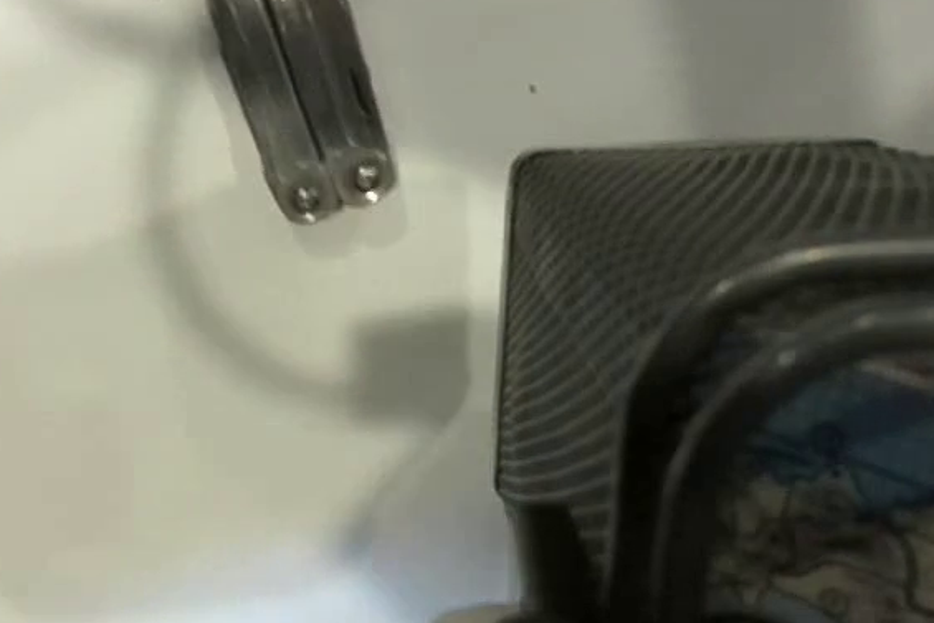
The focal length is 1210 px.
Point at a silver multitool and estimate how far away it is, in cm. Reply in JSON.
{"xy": [286, 38], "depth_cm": 30.4}
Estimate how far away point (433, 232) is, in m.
0.339
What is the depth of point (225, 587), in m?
0.373
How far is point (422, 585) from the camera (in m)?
0.383
